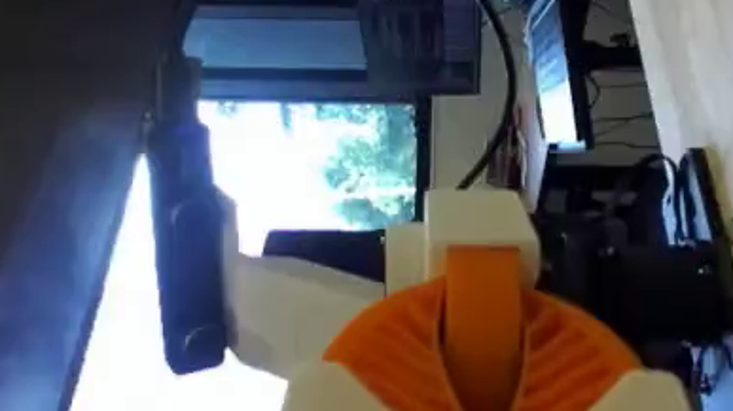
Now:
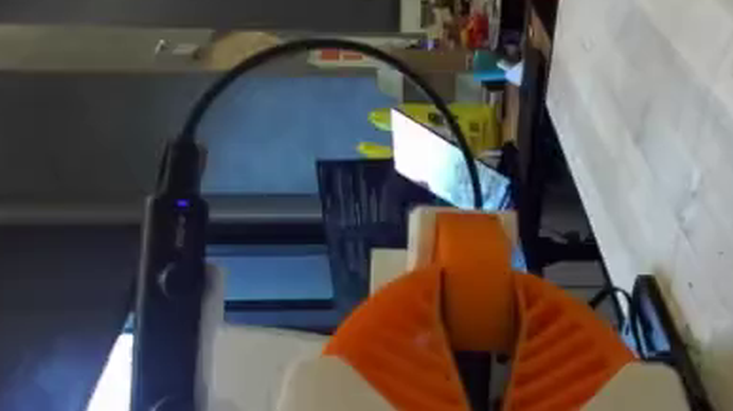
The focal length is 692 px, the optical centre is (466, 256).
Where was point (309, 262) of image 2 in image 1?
[338, 29]
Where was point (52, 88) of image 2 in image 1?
out of view
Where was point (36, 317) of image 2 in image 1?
[71, 82]
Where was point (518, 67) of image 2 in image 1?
out of view
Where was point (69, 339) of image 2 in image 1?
[106, 106]
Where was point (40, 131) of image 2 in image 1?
out of view
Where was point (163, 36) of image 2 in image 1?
out of view
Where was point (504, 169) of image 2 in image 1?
out of view
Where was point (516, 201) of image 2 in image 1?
out of view
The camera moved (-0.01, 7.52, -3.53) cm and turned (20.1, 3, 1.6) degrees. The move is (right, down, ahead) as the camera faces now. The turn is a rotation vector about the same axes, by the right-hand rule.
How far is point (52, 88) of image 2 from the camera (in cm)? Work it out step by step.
Same point in image 1: out of view, so can't triangulate
Depth by eye ≈ 251.9 cm
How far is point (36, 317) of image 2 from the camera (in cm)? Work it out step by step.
Same point in image 1: (71, 82)
Lens distortion: small
Corrected for the turn = (71, 82) rotated by (-20.1, -3, -1.6) degrees = (30, 339)
Shift in y = 339 - 317 = 22 px
Pixels from centre = 339 - 256 = 83 px
Depth = (focal length · move down - pixels from centre · move ahead) / shift = (692 · 7.52 - 83 · (-3.53)) / 22 = (5203.84 - (-292.99)) / 22 = 5496.83 / 22 = 249.9 cm
